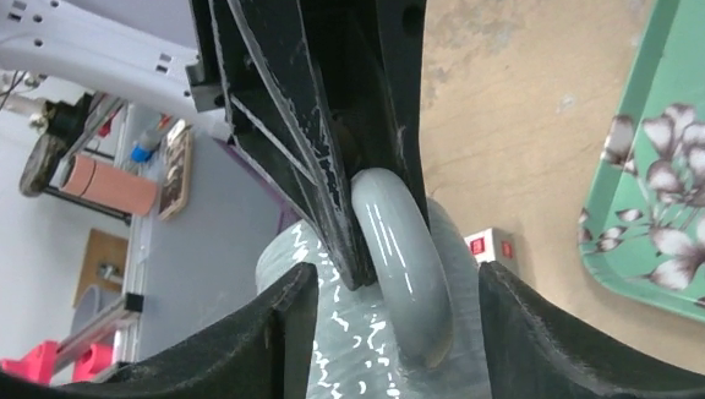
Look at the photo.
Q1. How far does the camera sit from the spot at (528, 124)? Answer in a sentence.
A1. Along the camera's viewing axis, the spot at (528, 124) is 43.0 centimeters out.

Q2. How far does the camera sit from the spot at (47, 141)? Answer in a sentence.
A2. Along the camera's viewing axis, the spot at (47, 141) is 245.6 centimeters out.

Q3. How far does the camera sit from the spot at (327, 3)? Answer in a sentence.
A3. Along the camera's viewing axis, the spot at (327, 3) is 17.9 centimeters out.

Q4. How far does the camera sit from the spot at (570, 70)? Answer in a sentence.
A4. Along the camera's viewing axis, the spot at (570, 70) is 41.6 centimeters out.

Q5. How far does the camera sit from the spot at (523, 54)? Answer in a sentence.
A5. Along the camera's viewing axis, the spot at (523, 54) is 45.9 centimeters out.

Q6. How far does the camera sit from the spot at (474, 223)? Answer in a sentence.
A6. Along the camera's viewing axis, the spot at (474, 223) is 43.7 centimeters out.

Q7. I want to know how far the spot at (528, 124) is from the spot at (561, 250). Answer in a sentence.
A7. A straight line from the spot at (528, 124) to the spot at (561, 250) would be 11.6 centimeters long.

